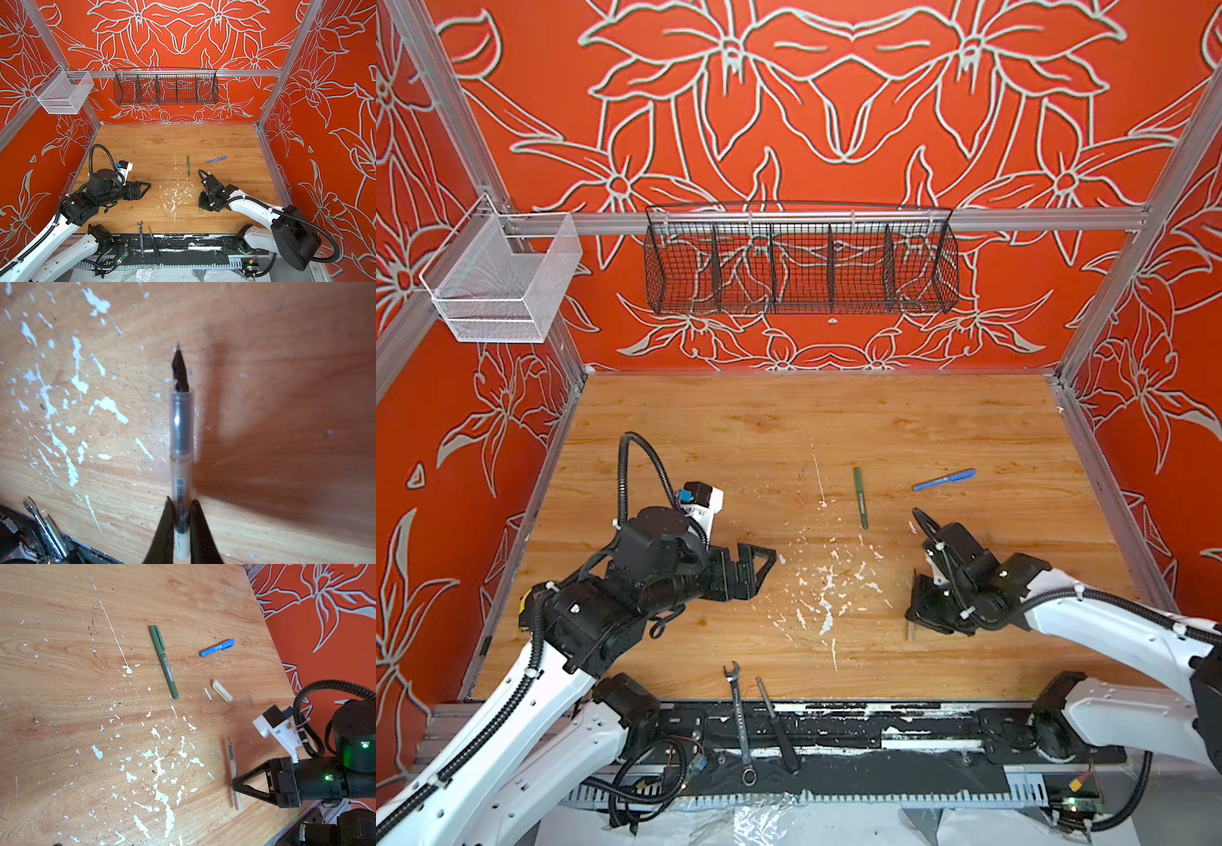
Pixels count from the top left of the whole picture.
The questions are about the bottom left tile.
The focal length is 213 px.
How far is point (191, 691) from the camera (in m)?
0.419
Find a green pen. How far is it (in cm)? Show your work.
Pixel: (164, 662)
Edges: (152, 625), (177, 699)
Span in pixels = √((177 - 152)² + (699 - 625)²) = 78 px
Actual span ≈ 13.9 cm
Depth = focal length · actual span / span in pixels = 213 · 13.9 / 78 = 38.0 cm
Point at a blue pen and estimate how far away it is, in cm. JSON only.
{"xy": [217, 648], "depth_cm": 48.8}
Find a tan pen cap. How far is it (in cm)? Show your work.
Pixel: (221, 690)
Edges: (212, 681), (231, 701)
Span in pixels = √((231 - 212)² + (701 - 681)²) = 28 px
Actual span ≈ 5.8 cm
Depth = focal length · actual span / span in pixels = 213 · 5.8 / 28 = 44.1 cm
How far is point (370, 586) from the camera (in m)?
0.554
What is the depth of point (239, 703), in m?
0.491
